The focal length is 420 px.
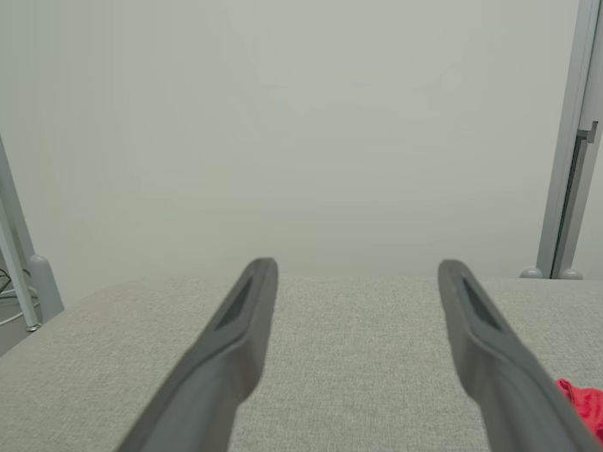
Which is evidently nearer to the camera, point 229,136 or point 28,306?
point 229,136

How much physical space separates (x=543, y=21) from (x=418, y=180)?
0.306 meters

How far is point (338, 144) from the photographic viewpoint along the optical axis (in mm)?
733

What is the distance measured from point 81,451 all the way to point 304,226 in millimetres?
560

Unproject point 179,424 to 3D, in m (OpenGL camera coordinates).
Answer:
(-0.019, -0.031, -0.067)

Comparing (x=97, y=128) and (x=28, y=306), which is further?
(x=28, y=306)

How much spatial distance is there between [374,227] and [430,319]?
0.404 m

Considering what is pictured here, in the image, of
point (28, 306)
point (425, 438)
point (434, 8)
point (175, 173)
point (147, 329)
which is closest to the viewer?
point (425, 438)

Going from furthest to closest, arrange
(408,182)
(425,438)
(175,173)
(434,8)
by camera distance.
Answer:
(175,173) > (408,182) > (434,8) > (425,438)

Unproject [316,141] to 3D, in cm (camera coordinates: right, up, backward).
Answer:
(2.8, 14.6, -74.1)

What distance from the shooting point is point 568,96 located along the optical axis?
614mm

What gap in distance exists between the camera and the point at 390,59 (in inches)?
26.15

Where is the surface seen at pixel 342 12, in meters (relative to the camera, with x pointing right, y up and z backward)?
(0.066, 0.331, -0.658)

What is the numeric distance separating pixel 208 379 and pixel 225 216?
0.773 metres

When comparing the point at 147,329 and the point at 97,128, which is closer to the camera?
the point at 147,329

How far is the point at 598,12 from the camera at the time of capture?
1.871ft

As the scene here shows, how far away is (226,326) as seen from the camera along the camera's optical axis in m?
0.086

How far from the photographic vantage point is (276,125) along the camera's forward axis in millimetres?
749

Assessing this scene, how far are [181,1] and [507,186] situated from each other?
614 millimetres

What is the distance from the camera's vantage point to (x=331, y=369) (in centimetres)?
32.4

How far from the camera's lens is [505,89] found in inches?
25.00

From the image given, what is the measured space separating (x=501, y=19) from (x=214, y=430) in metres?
0.710

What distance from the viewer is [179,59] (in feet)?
2.456
